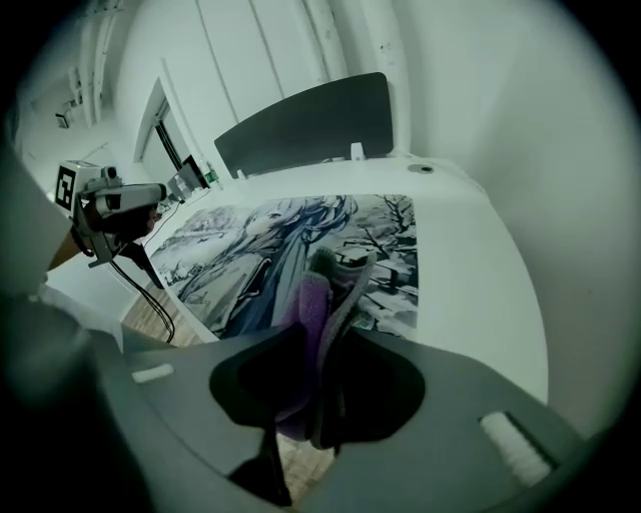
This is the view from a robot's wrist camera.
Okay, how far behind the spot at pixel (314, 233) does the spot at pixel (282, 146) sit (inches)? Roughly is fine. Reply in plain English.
The spot at pixel (282, 146) is farther by 11 inches.
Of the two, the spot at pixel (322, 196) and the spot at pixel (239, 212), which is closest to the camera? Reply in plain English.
It's the spot at pixel (322, 196).
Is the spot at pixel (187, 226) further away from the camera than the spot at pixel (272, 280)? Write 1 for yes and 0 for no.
1
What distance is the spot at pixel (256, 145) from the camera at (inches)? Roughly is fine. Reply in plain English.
It's roughly 21 inches from the lens.
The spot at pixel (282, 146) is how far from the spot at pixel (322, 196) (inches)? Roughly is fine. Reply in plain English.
15 inches or so.
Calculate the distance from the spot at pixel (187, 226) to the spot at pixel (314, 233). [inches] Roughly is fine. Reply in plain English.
Roughly 21 inches.
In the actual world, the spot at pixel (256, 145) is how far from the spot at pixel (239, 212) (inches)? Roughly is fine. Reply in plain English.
I get 15 inches.
